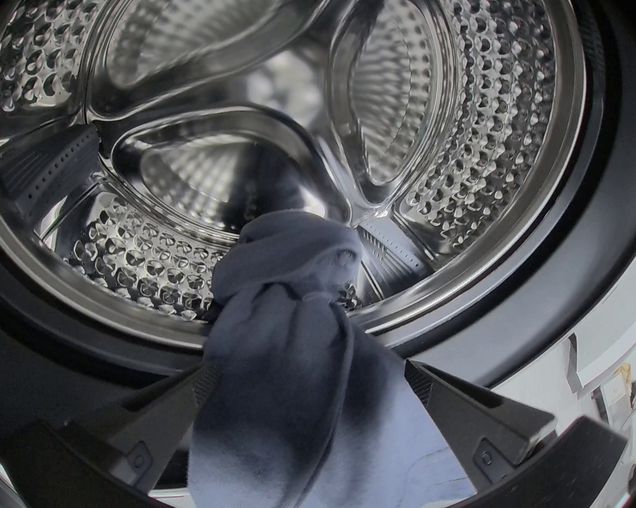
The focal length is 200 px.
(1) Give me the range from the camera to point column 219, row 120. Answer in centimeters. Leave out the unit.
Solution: 18.6
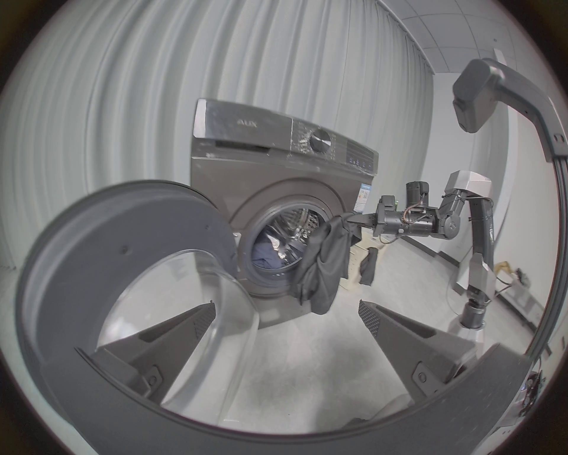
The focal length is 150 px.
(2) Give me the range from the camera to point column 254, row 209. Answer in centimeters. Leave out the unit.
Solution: 38.8
